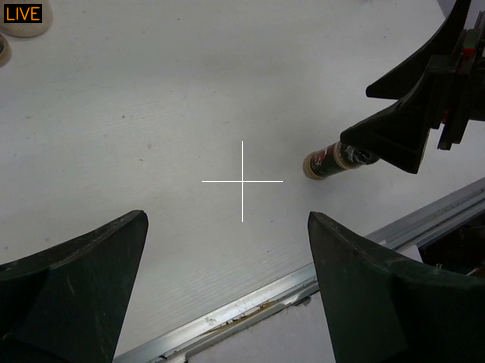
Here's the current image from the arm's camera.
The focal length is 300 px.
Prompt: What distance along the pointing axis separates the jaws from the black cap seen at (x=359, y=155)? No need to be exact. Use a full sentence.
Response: Measured along the approach axis, the fingertips are short of the black cap seen at (x=359, y=155) by 144 mm.

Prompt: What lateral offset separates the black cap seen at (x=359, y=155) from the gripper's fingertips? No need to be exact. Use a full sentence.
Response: The side-to-side move that centers the gripper on the black cap seen at (x=359, y=155) is 135 mm to the right.

